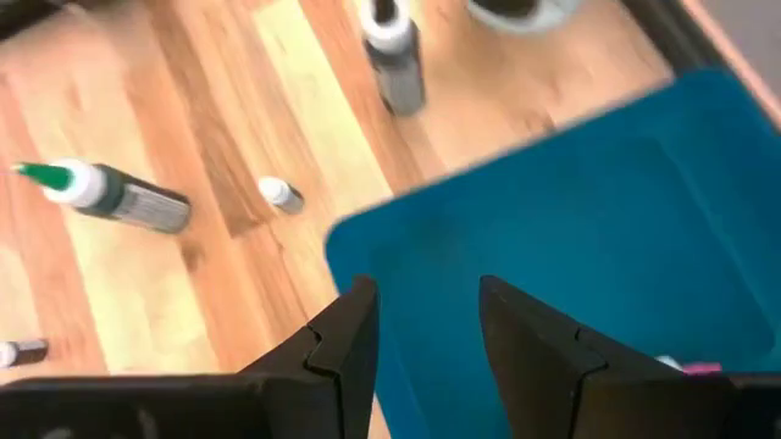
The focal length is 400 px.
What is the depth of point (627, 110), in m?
0.23
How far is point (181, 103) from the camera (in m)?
0.34
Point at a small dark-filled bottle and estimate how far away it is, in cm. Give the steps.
Pixel: (104, 193)
Endpoints: (16, 171), (189, 211)
Apparent span = √((189 - 16)² + (211 - 171)²) = 178 px
Actual span ≈ 11.2 cm
Distance from the camera = focal length · actual span / apparent span = 400 · 11.2 / 178 = 25.2 cm
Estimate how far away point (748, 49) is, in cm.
28.4
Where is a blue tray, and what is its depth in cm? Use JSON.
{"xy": [619, 218], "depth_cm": 27.8}
